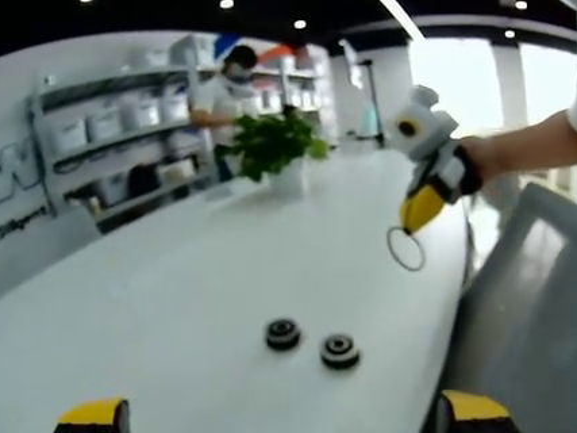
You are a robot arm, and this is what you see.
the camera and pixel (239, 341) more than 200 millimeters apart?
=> yep
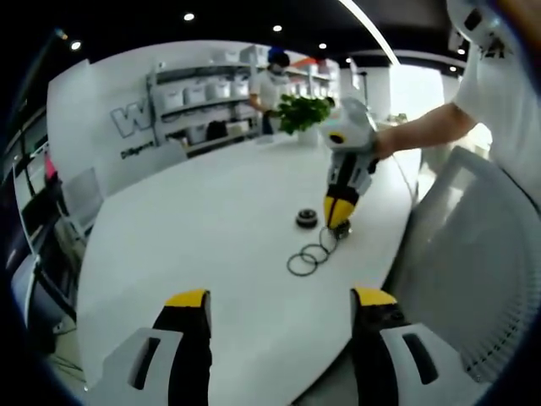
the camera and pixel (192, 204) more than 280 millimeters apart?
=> yep
